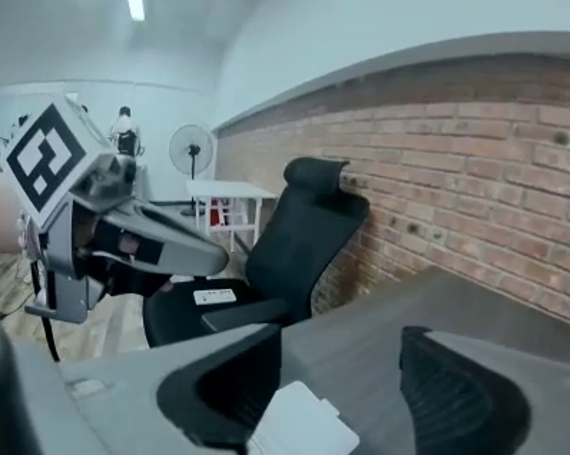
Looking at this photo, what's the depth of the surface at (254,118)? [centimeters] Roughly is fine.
Roughly 216 cm.
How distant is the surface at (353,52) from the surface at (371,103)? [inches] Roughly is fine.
~9 in
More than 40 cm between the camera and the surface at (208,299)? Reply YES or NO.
YES
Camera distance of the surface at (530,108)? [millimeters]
Roughly 280 mm.
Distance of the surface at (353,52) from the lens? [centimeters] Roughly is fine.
Approximately 69 cm.
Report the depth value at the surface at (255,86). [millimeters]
Its depth is about 1684 mm.
